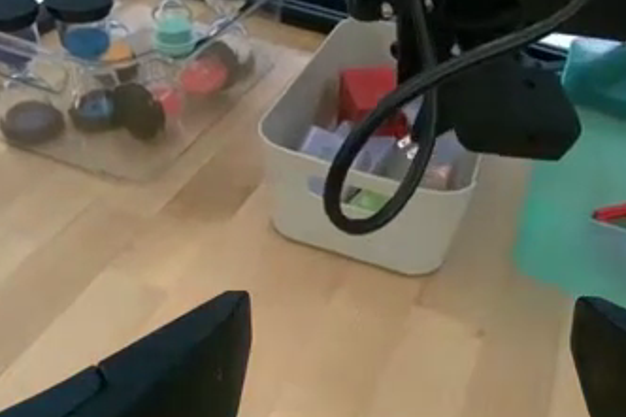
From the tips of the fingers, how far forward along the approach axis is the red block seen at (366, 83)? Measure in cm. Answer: around 38.3 cm
